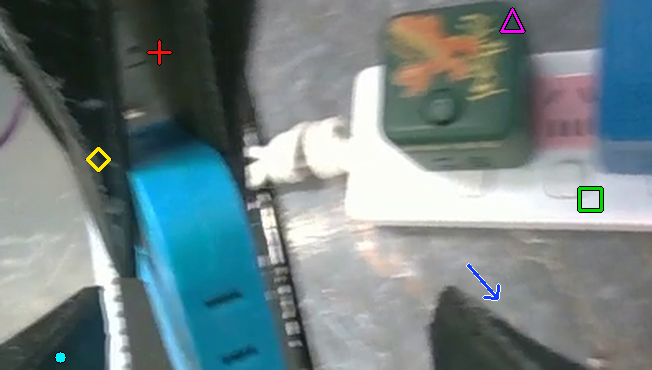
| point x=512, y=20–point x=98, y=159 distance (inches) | 7.9 |
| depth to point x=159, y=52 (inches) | 4.9 |
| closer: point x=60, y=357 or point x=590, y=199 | point x=60, y=357 |
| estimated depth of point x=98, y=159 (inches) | 4.9 |
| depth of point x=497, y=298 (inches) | 13.8 |
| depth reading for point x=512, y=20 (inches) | 11.1 |
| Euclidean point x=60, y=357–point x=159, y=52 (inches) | 2.1 |
